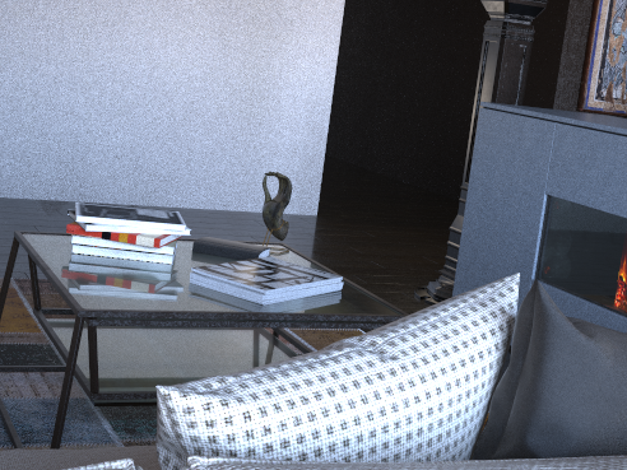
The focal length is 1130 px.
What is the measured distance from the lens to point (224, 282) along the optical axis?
2558 mm

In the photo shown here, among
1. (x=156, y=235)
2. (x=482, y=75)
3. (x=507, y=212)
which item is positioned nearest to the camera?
(x=156, y=235)

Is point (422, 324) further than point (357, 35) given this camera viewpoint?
No

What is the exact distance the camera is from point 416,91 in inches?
335

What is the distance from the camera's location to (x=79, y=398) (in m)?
2.93

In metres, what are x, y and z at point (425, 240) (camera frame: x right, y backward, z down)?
(0.60, -6.10, 0.03)

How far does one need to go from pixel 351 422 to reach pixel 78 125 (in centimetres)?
497

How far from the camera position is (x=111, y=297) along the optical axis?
2375 mm

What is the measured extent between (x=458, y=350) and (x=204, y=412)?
0.31 meters

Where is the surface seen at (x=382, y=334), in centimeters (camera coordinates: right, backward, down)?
(7, -114, 10)

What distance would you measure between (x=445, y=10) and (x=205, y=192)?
2.90m

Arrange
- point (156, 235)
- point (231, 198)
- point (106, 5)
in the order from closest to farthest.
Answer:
point (156, 235), point (106, 5), point (231, 198)

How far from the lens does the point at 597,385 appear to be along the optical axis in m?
1.14

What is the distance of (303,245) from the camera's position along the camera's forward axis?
550cm

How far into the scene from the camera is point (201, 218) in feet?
19.3

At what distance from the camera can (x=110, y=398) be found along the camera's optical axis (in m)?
2.35

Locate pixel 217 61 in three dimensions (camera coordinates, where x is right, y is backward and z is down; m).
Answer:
(-0.52, -6.02, -0.93)

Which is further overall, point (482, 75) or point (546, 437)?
point (482, 75)

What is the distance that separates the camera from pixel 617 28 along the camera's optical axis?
6.97 meters

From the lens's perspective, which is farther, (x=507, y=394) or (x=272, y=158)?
(x=272, y=158)

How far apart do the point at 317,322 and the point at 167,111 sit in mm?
3671

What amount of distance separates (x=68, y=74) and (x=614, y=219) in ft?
10.4

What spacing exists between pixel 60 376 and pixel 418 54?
5.89m
